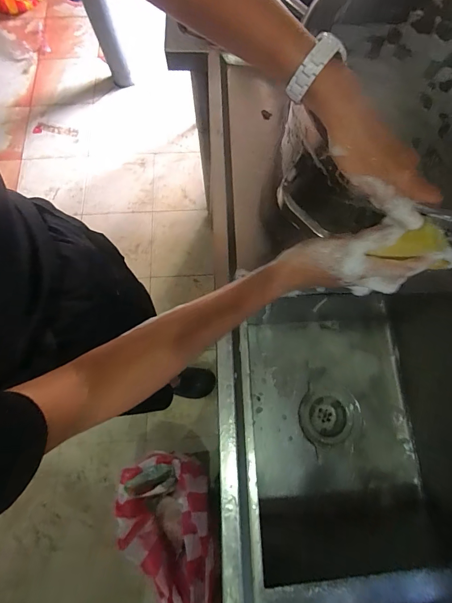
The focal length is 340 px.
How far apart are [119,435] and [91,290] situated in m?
0.958

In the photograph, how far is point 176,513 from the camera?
96.9 centimetres

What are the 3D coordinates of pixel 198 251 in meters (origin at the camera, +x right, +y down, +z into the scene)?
(-0.109, -0.223, 1.411)

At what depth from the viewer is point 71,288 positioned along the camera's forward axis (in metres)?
0.412

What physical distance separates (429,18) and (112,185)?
4.511ft

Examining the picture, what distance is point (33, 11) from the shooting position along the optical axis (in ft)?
5.652

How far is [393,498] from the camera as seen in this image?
706 millimetres

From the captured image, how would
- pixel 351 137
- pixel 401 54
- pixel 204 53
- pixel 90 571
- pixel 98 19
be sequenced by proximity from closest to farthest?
pixel 351 137, pixel 401 54, pixel 204 53, pixel 90 571, pixel 98 19

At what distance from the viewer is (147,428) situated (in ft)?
4.031

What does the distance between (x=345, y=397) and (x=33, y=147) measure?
65.43 inches

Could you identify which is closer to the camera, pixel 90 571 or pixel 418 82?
pixel 418 82

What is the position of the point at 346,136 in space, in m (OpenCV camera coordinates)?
(0.096, -0.132, 0.251)

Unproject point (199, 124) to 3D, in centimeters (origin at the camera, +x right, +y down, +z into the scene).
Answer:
(-7.0, -50.4, 91.2)

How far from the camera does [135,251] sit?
143.4 cm

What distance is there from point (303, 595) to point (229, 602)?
0.095 m

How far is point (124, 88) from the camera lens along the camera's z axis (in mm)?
1571

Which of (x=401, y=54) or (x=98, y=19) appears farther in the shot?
(x=98, y=19)

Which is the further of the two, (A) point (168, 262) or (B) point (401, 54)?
(A) point (168, 262)

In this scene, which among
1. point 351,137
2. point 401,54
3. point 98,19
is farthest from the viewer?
point 98,19

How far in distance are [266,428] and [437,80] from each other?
0.688 metres

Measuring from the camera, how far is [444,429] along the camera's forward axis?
735mm

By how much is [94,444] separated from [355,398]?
91.6cm

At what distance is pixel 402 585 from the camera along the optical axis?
46.5 cm
